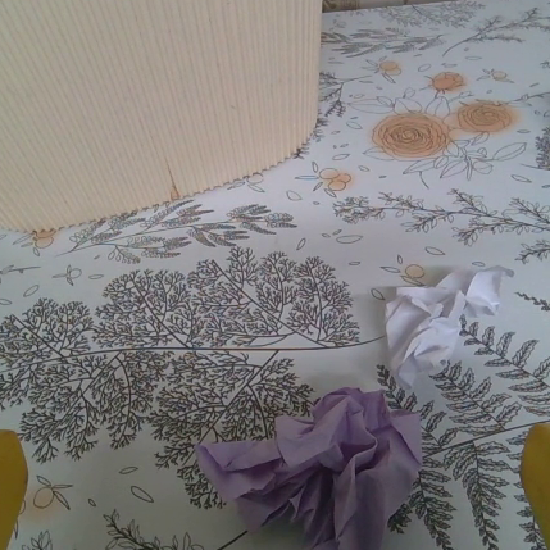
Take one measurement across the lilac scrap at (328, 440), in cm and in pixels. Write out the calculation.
True span ≈ 4.6 cm
Endpoints: (281, 521), (359, 389)
Apparent span = √((359 − 281)² + (521 − 389)²) = 153 px
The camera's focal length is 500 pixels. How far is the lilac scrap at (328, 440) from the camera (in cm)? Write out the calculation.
Distance = focal length × true span / apparent span = 500 × 4.6 / 153 = 15.0 cm
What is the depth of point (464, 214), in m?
0.222
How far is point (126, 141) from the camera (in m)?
0.215
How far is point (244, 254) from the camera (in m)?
0.222
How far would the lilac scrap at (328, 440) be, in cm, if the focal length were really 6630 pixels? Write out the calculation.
Distance = focal length × true span / apparent span = 6630 × 4.6 / 153 = 199.3 cm
